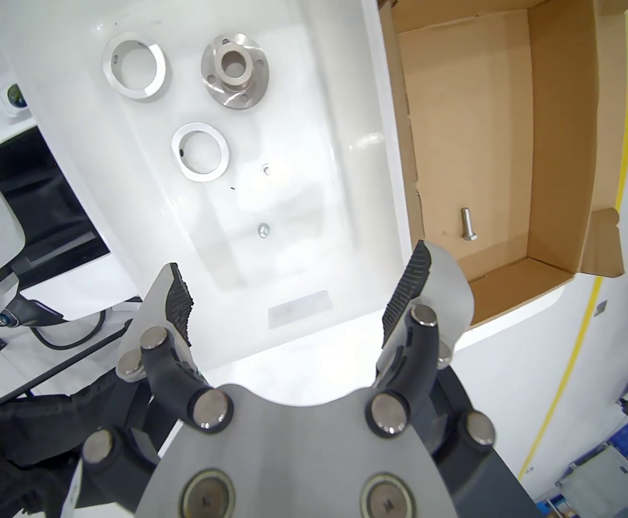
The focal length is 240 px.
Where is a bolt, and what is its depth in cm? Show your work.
Location: (469, 236)
Opposite edges: (468, 208), (470, 240)
Size in pixels = √((470 - 468)² + (240 - 208)²) = 32 px
Actual size ≈ 4.0 cm
Depth = focal length · actual size / size in pixels = 240 · 4.0 / 32 = 30.0 cm
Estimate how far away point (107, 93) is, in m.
0.191
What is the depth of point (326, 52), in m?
0.202
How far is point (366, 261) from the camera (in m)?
0.287
